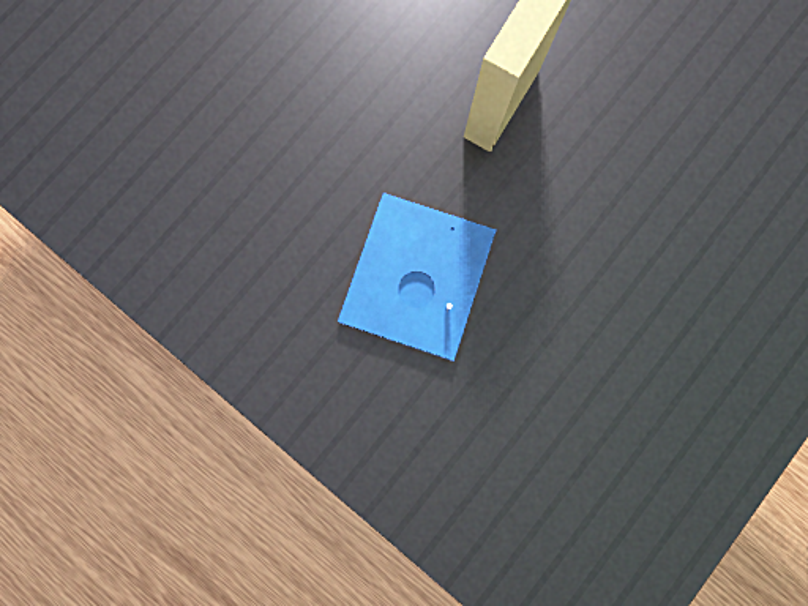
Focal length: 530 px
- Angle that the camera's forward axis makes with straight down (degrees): 7
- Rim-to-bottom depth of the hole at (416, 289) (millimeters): 7
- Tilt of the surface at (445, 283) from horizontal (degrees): 0
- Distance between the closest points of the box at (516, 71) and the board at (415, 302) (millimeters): 97
